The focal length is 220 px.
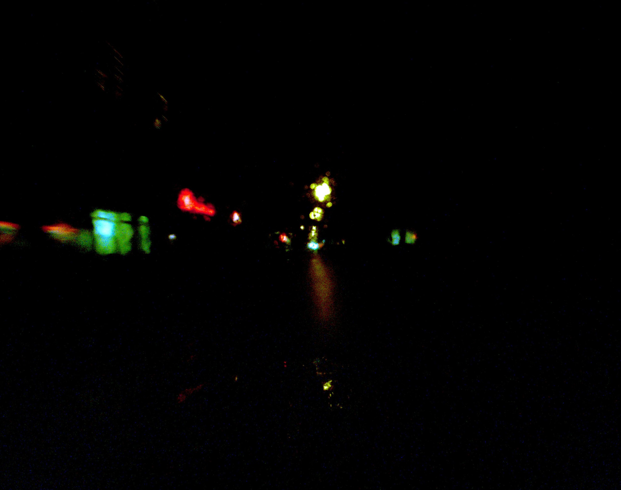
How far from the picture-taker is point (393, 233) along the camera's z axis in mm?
24919

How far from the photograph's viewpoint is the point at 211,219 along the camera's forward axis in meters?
15.4

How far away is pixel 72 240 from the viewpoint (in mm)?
8354

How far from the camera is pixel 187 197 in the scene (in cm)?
1230

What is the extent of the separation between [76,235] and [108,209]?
1504 millimetres

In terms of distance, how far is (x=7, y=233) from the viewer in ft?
22.3

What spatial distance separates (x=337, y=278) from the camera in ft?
32.7

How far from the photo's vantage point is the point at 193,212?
13.1 metres

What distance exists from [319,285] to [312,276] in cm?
233

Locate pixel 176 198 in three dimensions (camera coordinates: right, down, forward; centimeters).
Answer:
(-717, -260, 1158)

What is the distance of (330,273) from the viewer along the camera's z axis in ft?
37.9

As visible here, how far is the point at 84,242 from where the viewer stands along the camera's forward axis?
8850mm

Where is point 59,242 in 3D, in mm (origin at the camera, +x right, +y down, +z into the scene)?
(-9226, -193, 7975)

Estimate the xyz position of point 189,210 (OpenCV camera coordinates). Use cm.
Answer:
(-710, -215, 1267)
